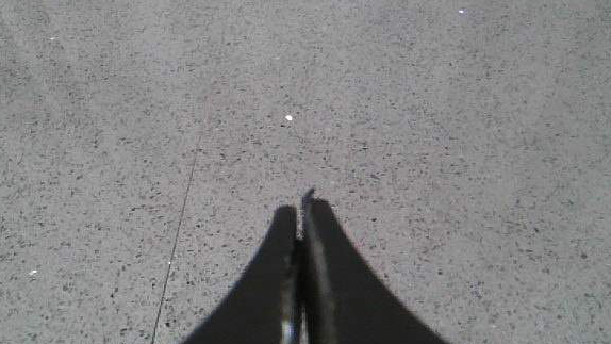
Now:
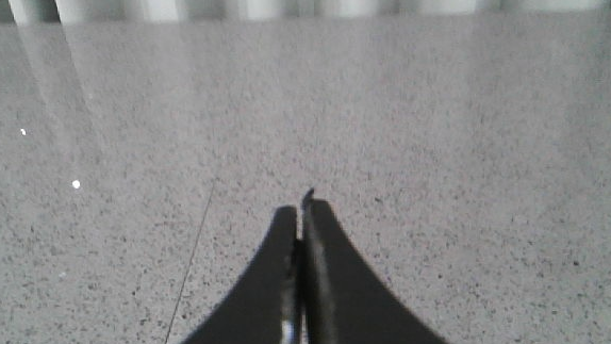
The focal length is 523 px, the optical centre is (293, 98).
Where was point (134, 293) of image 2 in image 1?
[113, 295]
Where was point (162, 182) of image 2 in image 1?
[138, 154]
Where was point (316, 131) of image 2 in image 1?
[306, 88]
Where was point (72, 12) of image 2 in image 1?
out of view
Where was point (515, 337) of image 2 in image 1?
out of view
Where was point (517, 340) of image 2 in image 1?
out of view
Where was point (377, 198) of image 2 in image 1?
[373, 175]
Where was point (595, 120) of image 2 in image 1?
[610, 74]
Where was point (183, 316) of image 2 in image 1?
[167, 324]
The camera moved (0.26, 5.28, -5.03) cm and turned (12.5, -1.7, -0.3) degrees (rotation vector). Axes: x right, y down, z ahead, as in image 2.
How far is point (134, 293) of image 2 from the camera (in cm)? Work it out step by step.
In image 1: (113, 295)
Lens distortion: small
With the camera's turn undone = (113, 295) rotated by (-12.5, 1.7, 0.3) degrees = (109, 435)
Disparity in y = 435 − 293 = 142 px
Pixels from centre = 435 − 98 = 337 px
Depth = (focal length × move down − pixels from centre × move ahead) ÷ disparity = (523 × 5.28 − 337 × (-5.03)) ÷ 142 = (2761.44 − (-1695.11)) ÷ 142 = 4456.55 ÷ 142 = 31.4 cm
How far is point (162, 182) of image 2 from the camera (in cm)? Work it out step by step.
In image 1: (138, 154)
Lens distortion: small
With the camera's turn undone = (138, 154) rotated by (-12.5, 1.7, 0.3) degrees = (147, 272)
Disparity in y = 272 − 182 = 90 px
Pixels from centre = 272 − 98 = 174 px
Depth = (focal length × move down − pixels from centre × move ahead) ÷ disparity = (523 × 5.28 − 174 × (-5.03)) ÷ 90 = (2761.44 − (-875.22)) ÷ 90 = 3636.66 ÷ 90 = 40.4 cm
